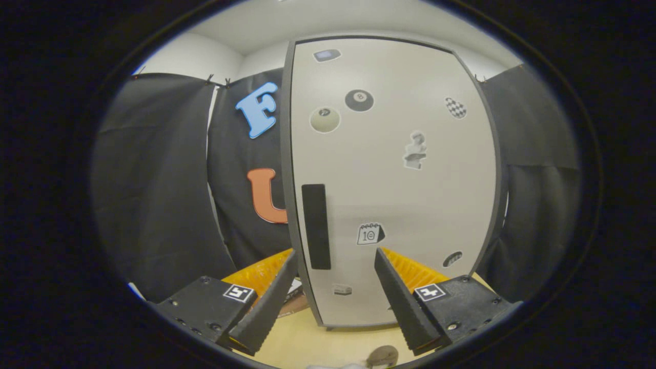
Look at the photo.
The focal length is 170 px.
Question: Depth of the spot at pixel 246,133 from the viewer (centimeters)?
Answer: 80.9 centimeters or so.

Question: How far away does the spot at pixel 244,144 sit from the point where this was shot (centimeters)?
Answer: It's roughly 82.2 centimeters from the lens.

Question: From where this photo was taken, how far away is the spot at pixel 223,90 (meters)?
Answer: 0.749 meters or so.

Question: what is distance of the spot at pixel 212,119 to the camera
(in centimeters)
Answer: Approximately 75.8 centimeters.

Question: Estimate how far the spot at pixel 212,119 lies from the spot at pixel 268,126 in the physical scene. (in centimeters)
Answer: Just about 44.4 centimeters.

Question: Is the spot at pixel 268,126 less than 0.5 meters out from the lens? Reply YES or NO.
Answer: NO

